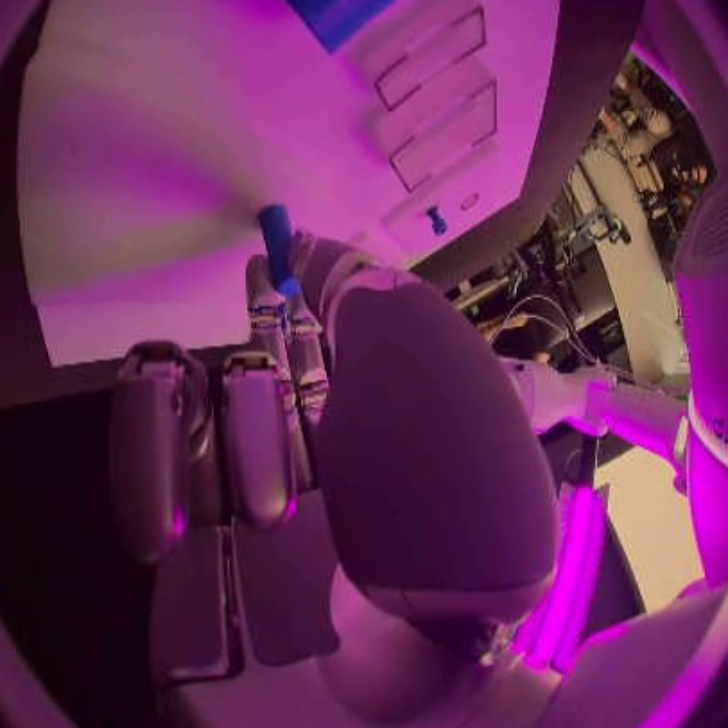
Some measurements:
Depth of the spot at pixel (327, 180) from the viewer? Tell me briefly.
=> Estimated at 0.129 metres.
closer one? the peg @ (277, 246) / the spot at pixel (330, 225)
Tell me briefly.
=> The peg @ (277, 246) is nearer.
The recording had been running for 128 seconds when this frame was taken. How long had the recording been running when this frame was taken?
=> It had been running for 128 seconds.
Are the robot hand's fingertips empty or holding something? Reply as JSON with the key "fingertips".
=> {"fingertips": "holding something"}
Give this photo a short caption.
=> Robot hand gripping a blue cylinder
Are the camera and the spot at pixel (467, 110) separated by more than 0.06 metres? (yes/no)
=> yes
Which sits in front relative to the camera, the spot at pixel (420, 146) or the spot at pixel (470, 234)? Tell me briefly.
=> It looks like the spot at pixel (420, 146) is nearer.
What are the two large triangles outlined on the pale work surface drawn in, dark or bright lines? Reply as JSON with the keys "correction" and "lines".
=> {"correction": "The two large outlines are rectangular, not triangles", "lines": "dark"}
